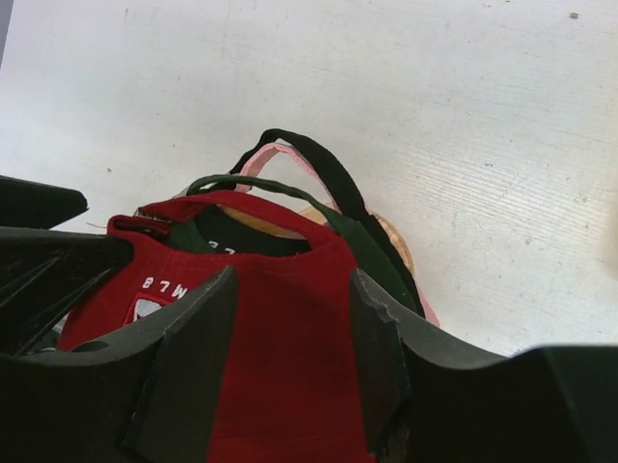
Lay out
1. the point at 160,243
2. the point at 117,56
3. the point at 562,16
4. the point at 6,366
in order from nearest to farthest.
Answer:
the point at 6,366 → the point at 160,243 → the point at 562,16 → the point at 117,56

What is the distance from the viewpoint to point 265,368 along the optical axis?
164mm

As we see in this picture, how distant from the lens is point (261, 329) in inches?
6.49

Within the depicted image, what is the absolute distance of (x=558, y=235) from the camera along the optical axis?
0.338 meters

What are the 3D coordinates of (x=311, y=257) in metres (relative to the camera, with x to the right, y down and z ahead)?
(0.001, 0.011, 0.169)

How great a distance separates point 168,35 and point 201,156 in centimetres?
15.8

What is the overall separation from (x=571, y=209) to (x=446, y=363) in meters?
0.344

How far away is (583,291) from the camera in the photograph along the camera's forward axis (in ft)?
1.092

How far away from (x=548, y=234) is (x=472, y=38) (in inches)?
7.58

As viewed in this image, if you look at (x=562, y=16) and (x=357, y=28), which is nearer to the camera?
(x=562, y=16)

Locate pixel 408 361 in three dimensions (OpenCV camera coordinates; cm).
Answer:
(1.8, 2.3, 6.8)

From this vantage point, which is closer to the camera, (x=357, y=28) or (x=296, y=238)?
(x=296, y=238)

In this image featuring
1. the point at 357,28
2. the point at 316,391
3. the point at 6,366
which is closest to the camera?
the point at 6,366

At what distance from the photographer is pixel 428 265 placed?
37.6 cm

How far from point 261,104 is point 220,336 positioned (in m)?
0.355

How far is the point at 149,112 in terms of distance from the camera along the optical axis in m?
0.484

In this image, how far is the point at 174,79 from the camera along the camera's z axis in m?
0.470

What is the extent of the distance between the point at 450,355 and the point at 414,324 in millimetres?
21

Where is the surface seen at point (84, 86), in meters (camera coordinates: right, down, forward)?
(-0.302, -0.195, 0.520)

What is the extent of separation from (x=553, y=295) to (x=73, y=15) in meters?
0.667

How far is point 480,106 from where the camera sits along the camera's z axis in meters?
0.357

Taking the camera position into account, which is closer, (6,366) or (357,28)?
(6,366)

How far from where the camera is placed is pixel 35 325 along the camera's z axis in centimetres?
17.9
